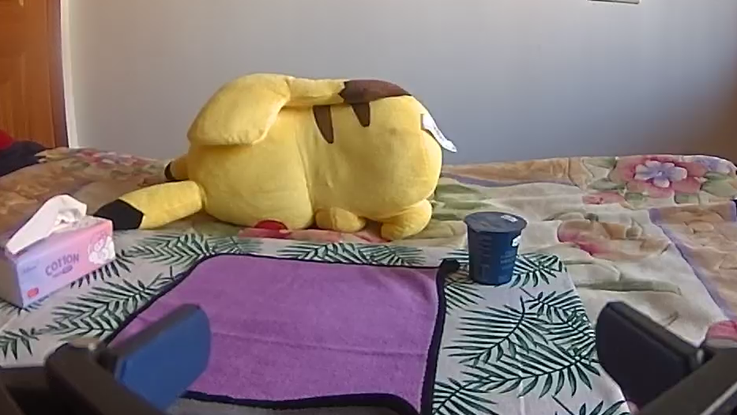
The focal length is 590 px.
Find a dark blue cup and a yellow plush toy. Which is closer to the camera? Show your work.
Dark blue cup: at (492, 232), depth: about 59.2 cm
Yellow plush toy: at (299, 153), depth: about 80.8 cm
Depths: 59.2 < 80.8
Closer to the camera: dark blue cup
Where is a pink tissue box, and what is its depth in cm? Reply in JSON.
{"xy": [28, 274], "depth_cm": 49.2}
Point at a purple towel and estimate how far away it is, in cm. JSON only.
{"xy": [299, 335], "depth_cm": 48.8}
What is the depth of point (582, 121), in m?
1.754
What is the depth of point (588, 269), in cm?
67.9
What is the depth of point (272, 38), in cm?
179.1
